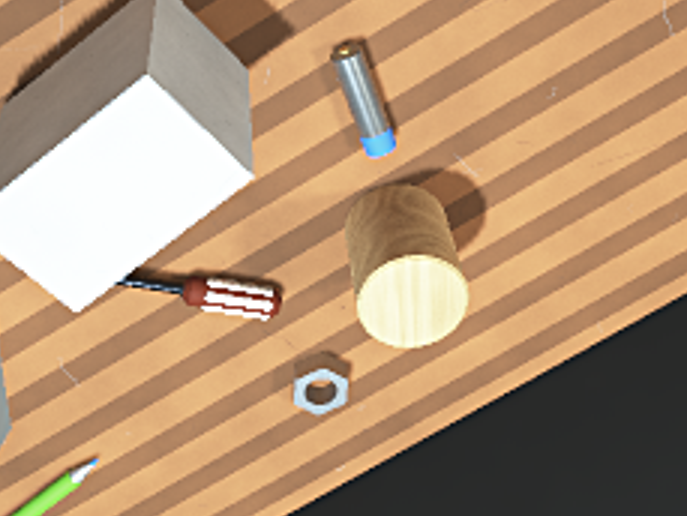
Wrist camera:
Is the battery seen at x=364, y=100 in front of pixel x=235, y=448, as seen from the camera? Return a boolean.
True

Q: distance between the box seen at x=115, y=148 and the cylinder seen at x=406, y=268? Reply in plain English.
Estimated: 0.137 meters.

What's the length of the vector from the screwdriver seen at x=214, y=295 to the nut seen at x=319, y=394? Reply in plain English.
Roughly 0.085 meters in a straight line.

